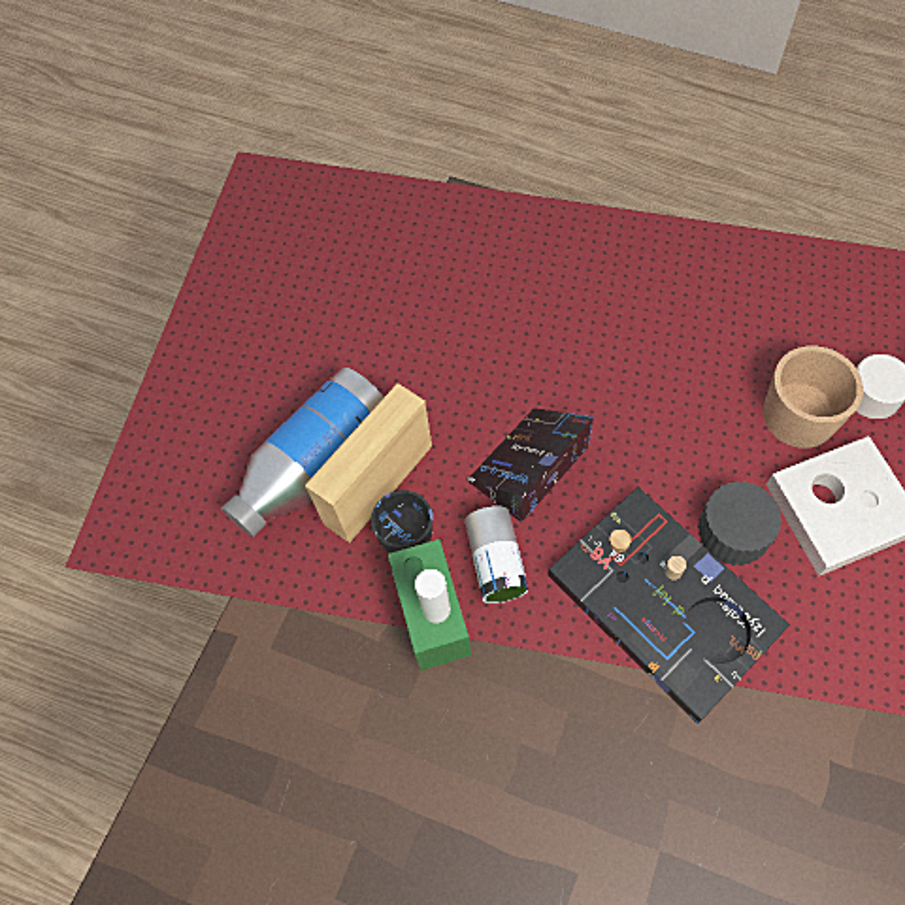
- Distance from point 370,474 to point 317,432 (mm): 53
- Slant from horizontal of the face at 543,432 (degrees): 43
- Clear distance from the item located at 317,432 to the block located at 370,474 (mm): 5
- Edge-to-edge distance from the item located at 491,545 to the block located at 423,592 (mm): 18
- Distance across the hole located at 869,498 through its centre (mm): 14
